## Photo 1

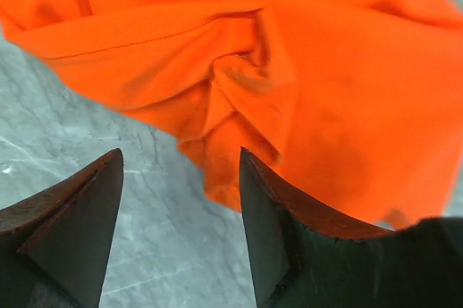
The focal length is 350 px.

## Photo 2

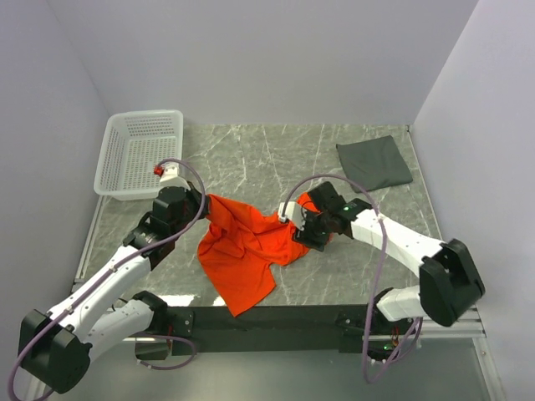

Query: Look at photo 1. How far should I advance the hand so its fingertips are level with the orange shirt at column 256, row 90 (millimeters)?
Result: 30
